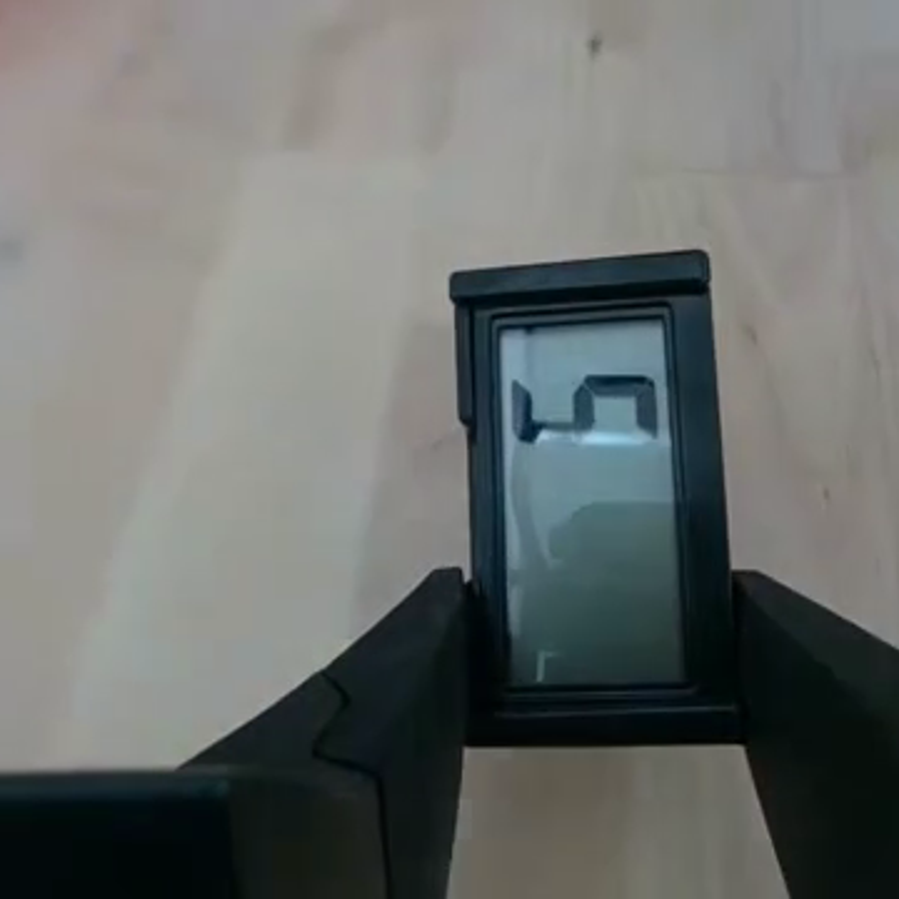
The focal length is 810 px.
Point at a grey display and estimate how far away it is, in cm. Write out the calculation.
Pixel: (588, 423)
Edge pixels: (580, 323), (598, 685)
Apparent size = √((598 − 580)² + (685 − 323)²) = 362 px
Physical size ≈ 4.6 cm
Depth = focal length × physical size ÷ apparent size = 810 × 4.6 ÷ 362 = 10.3 cm
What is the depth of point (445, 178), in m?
0.19
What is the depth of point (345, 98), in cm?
21.1
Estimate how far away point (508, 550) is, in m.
0.10
